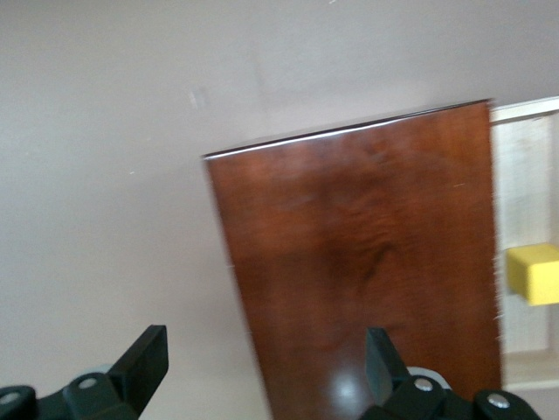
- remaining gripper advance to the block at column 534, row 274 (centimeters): 19.7
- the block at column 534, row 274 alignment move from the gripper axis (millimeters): right by 283, down by 20
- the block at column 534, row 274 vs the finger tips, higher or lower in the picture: higher
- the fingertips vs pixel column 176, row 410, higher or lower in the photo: higher
